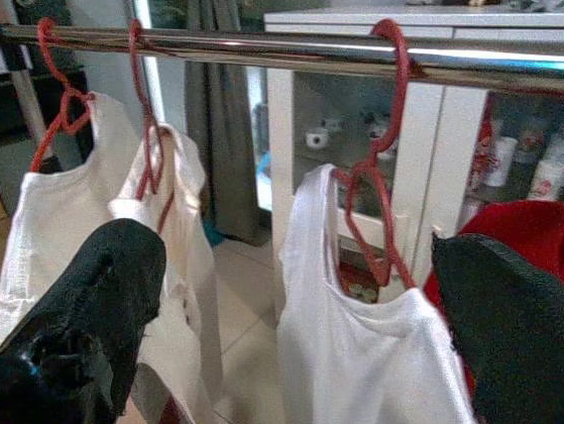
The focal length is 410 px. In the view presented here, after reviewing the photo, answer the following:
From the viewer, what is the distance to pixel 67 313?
0.204 ft

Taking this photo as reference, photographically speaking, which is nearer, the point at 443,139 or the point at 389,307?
the point at 389,307

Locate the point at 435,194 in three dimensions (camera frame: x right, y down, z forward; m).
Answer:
(0.283, -0.033, 0.756)

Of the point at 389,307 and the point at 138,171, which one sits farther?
the point at 138,171

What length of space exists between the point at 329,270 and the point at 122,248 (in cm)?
26.8

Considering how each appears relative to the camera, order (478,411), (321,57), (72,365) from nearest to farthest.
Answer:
1. (72,365)
2. (478,411)
3. (321,57)

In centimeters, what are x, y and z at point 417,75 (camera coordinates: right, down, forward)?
(6.7, -6.8, 20.3)

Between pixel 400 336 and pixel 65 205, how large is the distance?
0.34m

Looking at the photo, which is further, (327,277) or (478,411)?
(327,277)

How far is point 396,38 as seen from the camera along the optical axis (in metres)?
0.20

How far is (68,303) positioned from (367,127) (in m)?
0.98

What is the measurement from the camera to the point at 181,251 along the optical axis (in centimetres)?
46.7

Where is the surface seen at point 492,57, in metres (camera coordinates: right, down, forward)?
(0.092, -0.067, 0.177)

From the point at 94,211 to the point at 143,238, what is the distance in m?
0.40

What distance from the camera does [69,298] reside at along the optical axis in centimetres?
6.5

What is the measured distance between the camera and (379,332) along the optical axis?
0.838 ft

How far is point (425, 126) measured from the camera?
71.5 cm

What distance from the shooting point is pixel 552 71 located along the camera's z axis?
0.17m

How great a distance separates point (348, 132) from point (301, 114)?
0.572 ft

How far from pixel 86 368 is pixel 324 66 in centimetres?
20.8

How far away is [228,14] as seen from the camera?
47.47 inches

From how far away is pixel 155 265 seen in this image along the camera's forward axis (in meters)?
0.09

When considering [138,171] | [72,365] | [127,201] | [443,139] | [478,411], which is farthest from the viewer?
[443,139]
